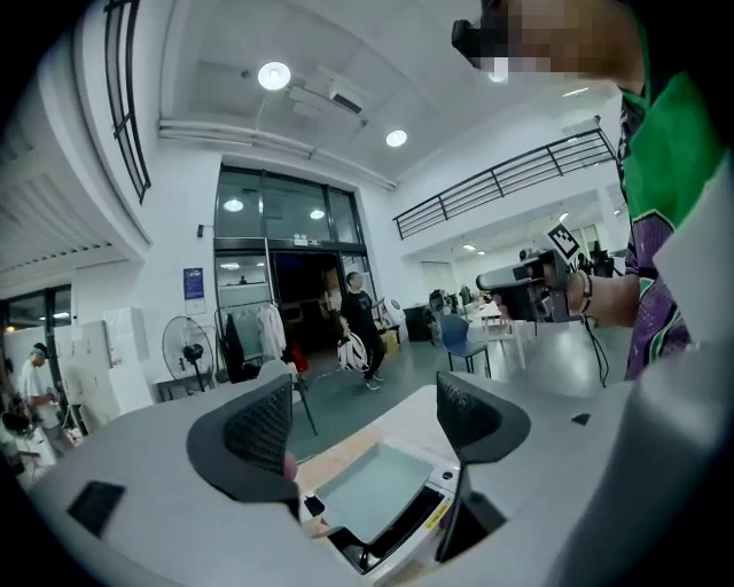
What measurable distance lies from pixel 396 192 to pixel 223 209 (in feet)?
19.119

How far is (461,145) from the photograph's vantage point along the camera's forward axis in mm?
4106

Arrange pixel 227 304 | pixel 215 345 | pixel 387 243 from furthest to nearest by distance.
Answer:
pixel 387 243 > pixel 227 304 > pixel 215 345

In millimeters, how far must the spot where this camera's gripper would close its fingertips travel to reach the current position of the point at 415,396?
914

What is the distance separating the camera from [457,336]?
2.347 m

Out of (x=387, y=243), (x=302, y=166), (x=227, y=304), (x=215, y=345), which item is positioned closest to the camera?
(x=215, y=345)

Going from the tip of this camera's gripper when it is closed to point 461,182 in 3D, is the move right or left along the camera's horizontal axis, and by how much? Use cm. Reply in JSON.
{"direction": "right", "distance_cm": 279.2}

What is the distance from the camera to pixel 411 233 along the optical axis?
5909mm

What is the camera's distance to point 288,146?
3221 mm

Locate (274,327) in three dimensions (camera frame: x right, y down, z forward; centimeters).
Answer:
(-153.6, 58.4, 263.4)

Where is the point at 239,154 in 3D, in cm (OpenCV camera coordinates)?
(-284.9, -307.3, 269.0)

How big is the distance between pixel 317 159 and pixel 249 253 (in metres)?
3.177

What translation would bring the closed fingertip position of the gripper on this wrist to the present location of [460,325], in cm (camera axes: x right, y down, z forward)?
(137.3, 43.7, 225.9)

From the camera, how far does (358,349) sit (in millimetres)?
2378

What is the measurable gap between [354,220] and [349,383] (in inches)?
189.42

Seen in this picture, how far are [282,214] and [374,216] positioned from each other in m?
2.999

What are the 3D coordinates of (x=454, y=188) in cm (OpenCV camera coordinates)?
(267.2, -318.5, 451.3)

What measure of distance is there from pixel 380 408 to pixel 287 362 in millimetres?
1815

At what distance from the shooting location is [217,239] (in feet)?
8.530

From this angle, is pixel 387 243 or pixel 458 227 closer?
pixel 458 227

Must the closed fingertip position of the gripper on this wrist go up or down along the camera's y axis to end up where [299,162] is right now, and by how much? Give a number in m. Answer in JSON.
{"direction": "up", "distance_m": 3.505}

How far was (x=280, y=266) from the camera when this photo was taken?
367.6cm

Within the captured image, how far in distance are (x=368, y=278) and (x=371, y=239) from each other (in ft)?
4.046

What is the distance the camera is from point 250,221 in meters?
3.189

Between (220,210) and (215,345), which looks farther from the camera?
(220,210)

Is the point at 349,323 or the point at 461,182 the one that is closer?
the point at 349,323

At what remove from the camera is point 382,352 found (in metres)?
2.793
